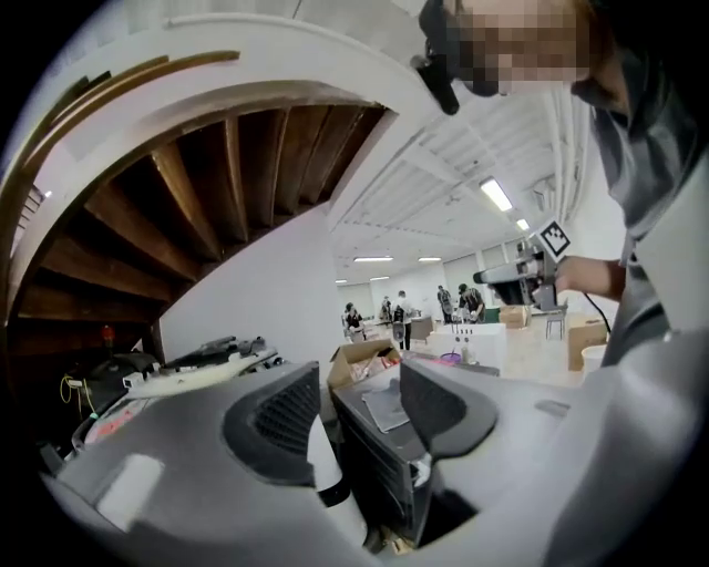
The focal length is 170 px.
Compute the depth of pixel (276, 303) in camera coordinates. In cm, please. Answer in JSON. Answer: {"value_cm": 147.1}
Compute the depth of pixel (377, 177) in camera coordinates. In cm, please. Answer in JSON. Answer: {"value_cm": 142.2}
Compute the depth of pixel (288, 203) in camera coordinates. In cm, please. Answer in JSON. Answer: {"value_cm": 140.2}
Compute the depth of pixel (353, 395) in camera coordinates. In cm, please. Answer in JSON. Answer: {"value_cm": 65.9}
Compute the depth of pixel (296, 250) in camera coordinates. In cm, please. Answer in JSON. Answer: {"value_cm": 164.5}
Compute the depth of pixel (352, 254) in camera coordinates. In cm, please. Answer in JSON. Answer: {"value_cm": 438.8}
